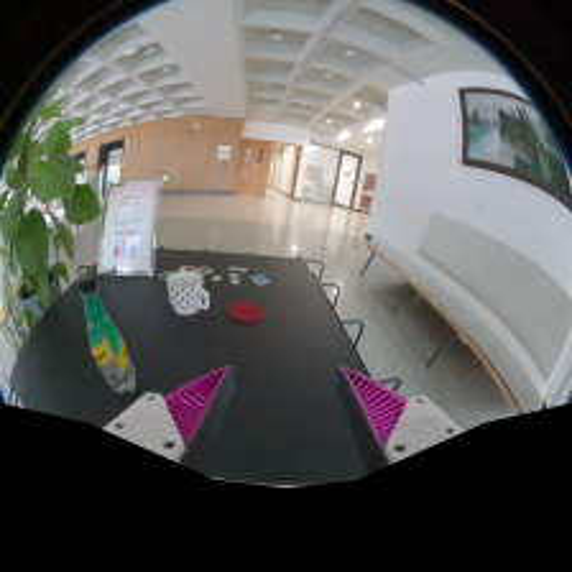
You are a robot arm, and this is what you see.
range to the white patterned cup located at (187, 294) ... 49cm
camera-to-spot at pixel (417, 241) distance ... 228cm
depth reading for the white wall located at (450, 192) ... 165cm
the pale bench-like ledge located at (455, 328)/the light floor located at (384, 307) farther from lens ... The light floor
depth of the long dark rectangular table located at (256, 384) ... 37cm
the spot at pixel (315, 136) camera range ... 611cm
